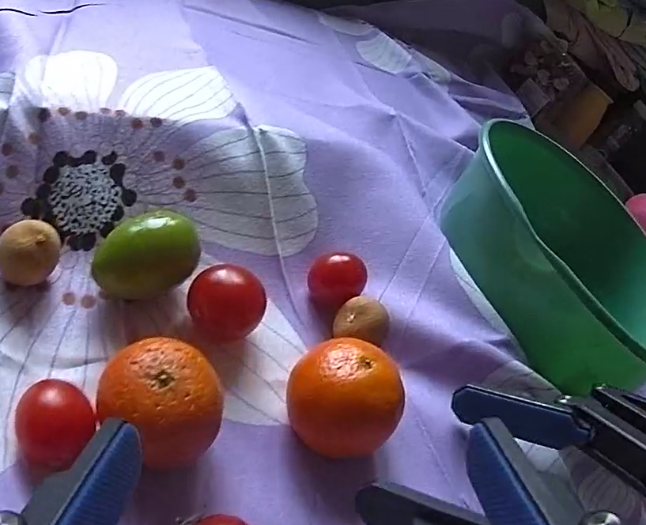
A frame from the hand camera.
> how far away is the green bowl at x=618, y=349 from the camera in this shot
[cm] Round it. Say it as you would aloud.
Twenty centimetres
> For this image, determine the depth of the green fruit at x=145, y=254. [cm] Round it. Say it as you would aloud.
Eighteen centimetres
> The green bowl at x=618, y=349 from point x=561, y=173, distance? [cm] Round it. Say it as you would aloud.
Twenty centimetres
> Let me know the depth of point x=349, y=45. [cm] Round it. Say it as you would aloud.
Forty-eight centimetres
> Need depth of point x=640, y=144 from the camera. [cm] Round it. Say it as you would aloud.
Seventy-three centimetres
